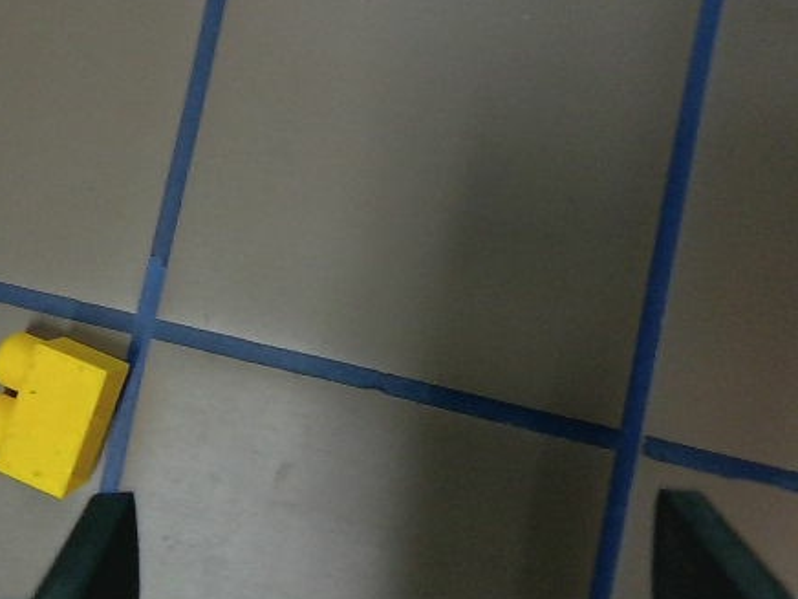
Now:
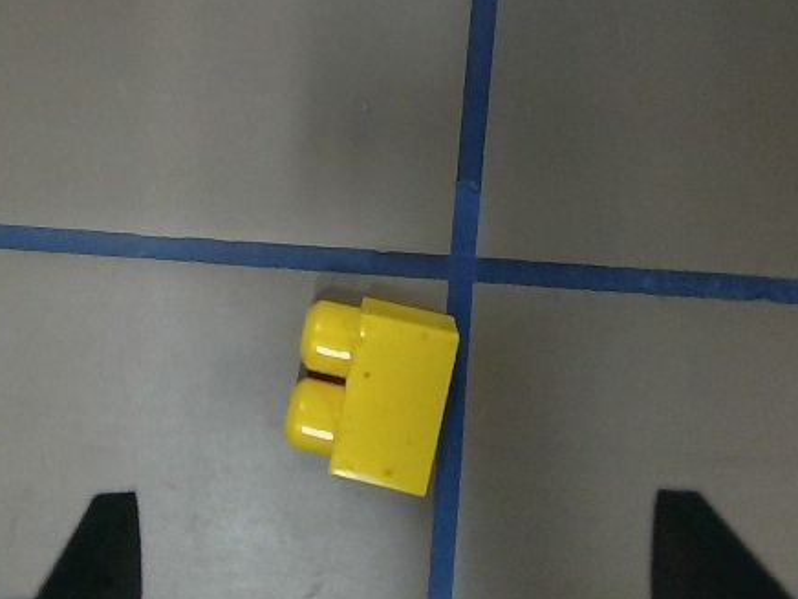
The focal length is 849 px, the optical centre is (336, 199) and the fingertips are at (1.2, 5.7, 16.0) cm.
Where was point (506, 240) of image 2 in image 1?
[181, 310]
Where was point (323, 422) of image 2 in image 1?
out of view
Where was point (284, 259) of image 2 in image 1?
[7, 296]
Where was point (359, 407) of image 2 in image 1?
[23, 417]
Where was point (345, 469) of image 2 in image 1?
[3, 467]
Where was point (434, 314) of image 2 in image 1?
[110, 357]
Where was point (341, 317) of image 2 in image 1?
[24, 344]
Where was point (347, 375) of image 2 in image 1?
[19, 390]
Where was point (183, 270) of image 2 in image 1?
out of view
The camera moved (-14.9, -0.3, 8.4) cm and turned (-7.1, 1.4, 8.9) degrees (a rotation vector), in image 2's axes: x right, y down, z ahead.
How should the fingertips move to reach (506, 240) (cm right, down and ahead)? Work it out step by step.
Same point in image 1: (181, 310)
Lens distortion: small
Without the rotation = (181, 310) rotated by (7.1, -1.4, -8.9) degrees = (172, 229)
Parallax in x = 172 - 506 = -334 px
Pixels from centre = 172 - 336 = -164 px
Depth = (focal length · move right - pixels from centre · move ahead) / parallax = (849 · (-14.9) - (-164) · 8.4) / (-334) = (-12650.1 - (-1377.6)) / (-334) = -11272.5 / (-334) = 33.8 cm
Right of the camera = (x - centre x) · depth / focal length = (506 - 336) · 33.8 / 849 = 6.8 cm
Down from the camera = (y - centre y) · depth / focal length = (240 - 199) · 33.8 / 849 = 1.6 cm
Offset = (right, down, depth) - fingertips = (6.8, 1.6, 33.8) - (1.2, 5.7, 16.0) = (5.6, -4.1, 17.8) cm
Between the fingers? no
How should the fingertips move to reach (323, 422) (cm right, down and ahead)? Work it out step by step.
Same point in image 1: out of view, so can't triangulate
Depth ≈ 31.6 cm
Right of the camera = (x - centre x) · depth / focal length = (323 - 336) · 31.6 / 849 = -0.5 cm
Down from the camera = (y - centre y) · depth / focal length = (422 - 199) · 31.6 / 849 = 8.3 cm
Offset = (right, down, depth) - fingertips = (-0.5, 8.3, 31.6) - (1.2, 5.7, 16.0) = (-1.7, 2.6, 15.6) cm
Between the fingers? no
